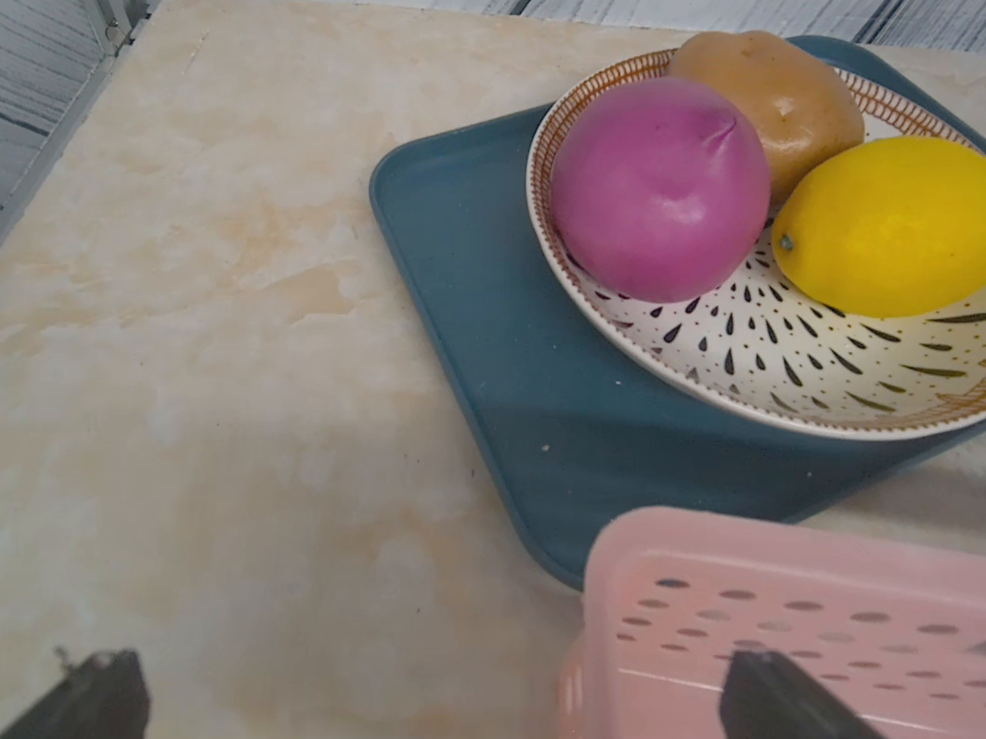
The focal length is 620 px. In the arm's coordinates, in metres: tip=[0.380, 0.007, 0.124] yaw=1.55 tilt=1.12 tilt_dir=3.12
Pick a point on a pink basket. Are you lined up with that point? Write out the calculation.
Pink basket: at (950, 593)
Where the gripper would land, going straight down: (399, 725)
Offset right in the image: about 0.115 m
Offset up in the image: about 0.015 m
Image right, in the arm's axes = (cos(yaw), sin(yaw)) = (cos(1.55), sin(1.55)) = (0.021, 1.000)
Image up, in the arm's axes = (-sin(yaw), cos(yaw)) = (-1.000, 0.021)
Move = offset right * image right + offset up * image up = 0.115 * (0.021, 1.000) + 0.015 * (-1.000, 0.021) = (-0.013, 0.115) m
Goal = tip + move = (0.380, 0.007) + (-0.013, 0.115) = (0.367, 0.122) m
Length of the move = sqrt((-0.013)^2 + 0.115^2) = 0.116 m
Lined up (within 0.02 m)? 0.116 >= 0.02, so no
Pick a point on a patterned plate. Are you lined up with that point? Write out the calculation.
Patterned plate: at (806, 343)
Where the gripper would land, going straight down: (399, 725)
Offset right in the image: about 0.162 m
Offset up in the image: about 0.120 m
Image right, in the arm's axes = (cos(yaw), sin(yaw)) = (cos(1.55), sin(1.55)) = (0.021, 1.000)
Image up, in the arm's axes = (-sin(yaw), cos(yaw)) = (-1.000, 0.021)
Move = offset right * image right + offset up * image up = 0.162 * (0.021, 1.000) + 0.120 * (-1.000, 0.021) = (-0.117, 0.165) m
Goal = tip + move = (0.380, 0.007) + (-0.117, 0.165) = (0.263, 0.172) m
Length of the move = sqrt((-0.117)^2 + 0.165^2) = 0.202 m
Lined up (within 0.02 m)? 0.202 >= 0.02, so no
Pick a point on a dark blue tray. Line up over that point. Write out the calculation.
Dark blue tray: at (469, 267)
Where the gripper would land, going straight down: (399, 725)
Offset right in the image: about 0.031 m
Offset up in the image: about 0.164 m
Image right, in the arm's axes = (cos(yaw), sin(yaw)) = (cos(1.55), sin(1.55)) = (0.021, 1.000)
Image up, in the arm's axes = (-sin(yaw), cos(yaw)) = (-1.000, 0.021)
Move = offset right * image right + offset up * image up = 0.031 * (0.021, 1.000) + 0.164 * (-1.000, 0.021) = (-0.163, 0.034) m
Goal = tip + move = (0.380, 0.007) + (-0.163, 0.034) = (0.217, 0.041) m
Length of the move = sqrt((-0.163)^2 + 0.034^2) = 0.167 m
Lined up before moving (within 0.02 m)? 0.167 >= 0.02, so no
